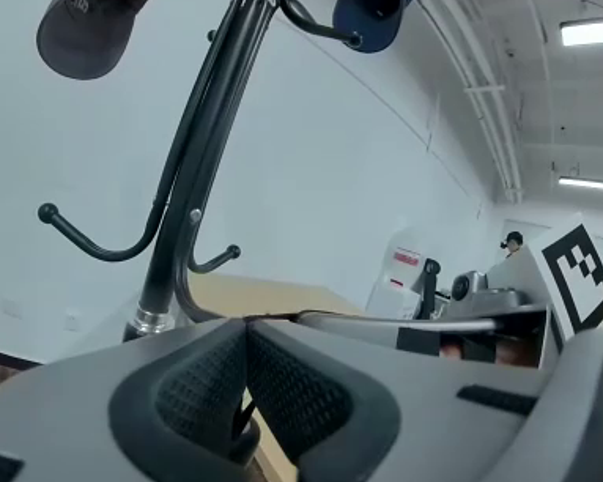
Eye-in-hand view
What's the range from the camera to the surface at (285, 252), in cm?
I'd estimate 139.5 cm.

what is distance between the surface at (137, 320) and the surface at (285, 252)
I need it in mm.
Best guess: 1188 mm.

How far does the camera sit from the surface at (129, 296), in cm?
About 93.5 cm.

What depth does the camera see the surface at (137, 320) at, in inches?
I'd estimate 8.2 in.

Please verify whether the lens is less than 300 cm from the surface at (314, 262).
yep

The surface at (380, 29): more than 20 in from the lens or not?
nope

